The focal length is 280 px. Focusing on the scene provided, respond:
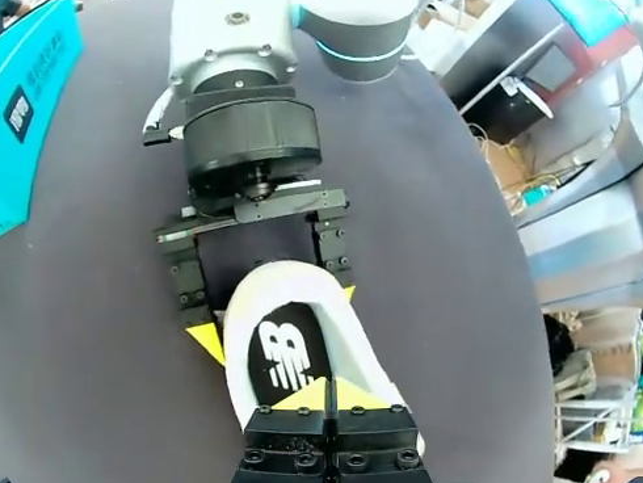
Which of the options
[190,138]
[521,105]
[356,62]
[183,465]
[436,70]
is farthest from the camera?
[436,70]

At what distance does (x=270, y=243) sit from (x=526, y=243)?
0.708 m

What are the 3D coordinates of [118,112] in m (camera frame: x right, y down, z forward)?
(-0.241, -0.163, 0.239)

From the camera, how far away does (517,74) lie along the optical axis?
3.918 feet

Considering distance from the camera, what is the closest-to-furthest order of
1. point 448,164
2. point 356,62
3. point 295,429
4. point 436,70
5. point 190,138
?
point 295,429
point 190,138
point 356,62
point 448,164
point 436,70

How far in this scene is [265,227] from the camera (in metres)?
0.246

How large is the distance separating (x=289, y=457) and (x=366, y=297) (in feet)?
0.646

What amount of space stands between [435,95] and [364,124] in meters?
0.206

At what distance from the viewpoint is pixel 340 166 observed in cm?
29.4

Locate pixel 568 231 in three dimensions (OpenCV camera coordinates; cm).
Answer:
(59.6, -4.6, 47.5)

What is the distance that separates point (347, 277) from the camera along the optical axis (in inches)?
7.87

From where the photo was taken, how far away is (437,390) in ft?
0.785

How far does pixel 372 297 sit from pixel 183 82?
0.781 ft

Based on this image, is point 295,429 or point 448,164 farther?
point 448,164

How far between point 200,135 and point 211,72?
0.240 feet

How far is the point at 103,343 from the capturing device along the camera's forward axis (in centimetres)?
16.8

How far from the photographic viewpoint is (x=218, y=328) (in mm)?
178

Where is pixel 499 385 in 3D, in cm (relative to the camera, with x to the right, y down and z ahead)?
(22.7, 17.7, 26.4)

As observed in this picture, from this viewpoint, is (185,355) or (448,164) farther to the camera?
(448,164)

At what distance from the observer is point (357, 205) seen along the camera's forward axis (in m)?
0.282

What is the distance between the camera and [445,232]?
0.309 meters

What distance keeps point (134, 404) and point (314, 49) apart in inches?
19.83
